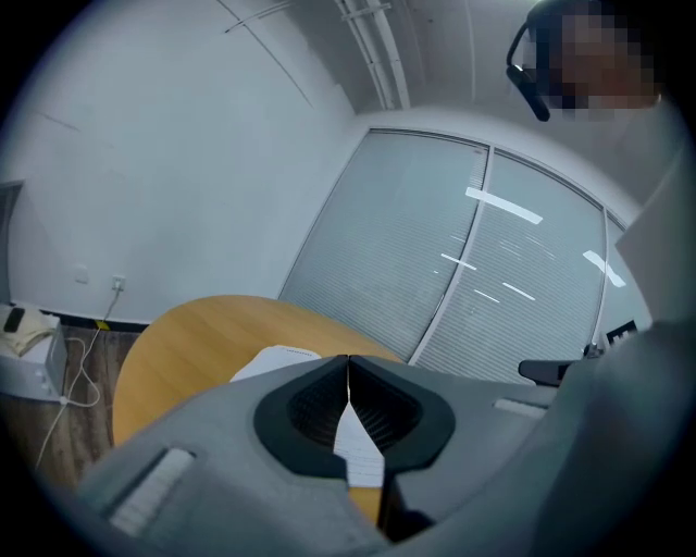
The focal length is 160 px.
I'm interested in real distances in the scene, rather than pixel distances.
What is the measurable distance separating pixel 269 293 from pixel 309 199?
89.5cm

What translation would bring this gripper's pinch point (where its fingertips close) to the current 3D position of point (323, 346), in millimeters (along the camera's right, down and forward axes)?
(-91, 200, 454)

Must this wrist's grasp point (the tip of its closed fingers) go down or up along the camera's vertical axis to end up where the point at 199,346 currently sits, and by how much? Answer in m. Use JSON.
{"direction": "down", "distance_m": 0.092}

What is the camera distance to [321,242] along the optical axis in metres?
1.25

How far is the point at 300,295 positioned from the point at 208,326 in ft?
2.98

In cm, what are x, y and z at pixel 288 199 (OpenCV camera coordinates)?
(-48.5, -64.8, 126.3)

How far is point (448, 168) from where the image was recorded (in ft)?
3.15

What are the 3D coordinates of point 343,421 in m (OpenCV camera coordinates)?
(-0.007, 0.296, 0.269)

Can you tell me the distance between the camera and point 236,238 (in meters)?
1.04

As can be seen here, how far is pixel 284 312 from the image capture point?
670mm

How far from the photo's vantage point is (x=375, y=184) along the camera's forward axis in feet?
3.83

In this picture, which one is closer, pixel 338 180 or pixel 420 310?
pixel 420 310

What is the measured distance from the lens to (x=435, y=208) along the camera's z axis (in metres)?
0.96

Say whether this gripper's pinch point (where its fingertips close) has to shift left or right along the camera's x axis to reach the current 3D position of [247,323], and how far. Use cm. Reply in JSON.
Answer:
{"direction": "left", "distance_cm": 30.8}

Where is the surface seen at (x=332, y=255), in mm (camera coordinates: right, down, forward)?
(-105, -158, 1191)

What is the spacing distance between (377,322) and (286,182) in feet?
4.17

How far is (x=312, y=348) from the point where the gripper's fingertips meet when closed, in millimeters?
456

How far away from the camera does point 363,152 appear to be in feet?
4.21

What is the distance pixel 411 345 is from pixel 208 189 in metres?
1.55

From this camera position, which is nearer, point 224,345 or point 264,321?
point 224,345

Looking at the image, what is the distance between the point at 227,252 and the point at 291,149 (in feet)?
3.13

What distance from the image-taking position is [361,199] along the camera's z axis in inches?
46.81

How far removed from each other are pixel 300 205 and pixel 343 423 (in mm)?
1458

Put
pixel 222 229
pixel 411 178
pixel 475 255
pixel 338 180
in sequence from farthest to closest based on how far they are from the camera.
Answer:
pixel 338 180
pixel 411 178
pixel 222 229
pixel 475 255

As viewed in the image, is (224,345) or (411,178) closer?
(224,345)

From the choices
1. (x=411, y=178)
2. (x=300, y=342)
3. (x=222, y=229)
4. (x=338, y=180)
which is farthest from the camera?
(x=338, y=180)

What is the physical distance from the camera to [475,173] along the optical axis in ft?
2.86
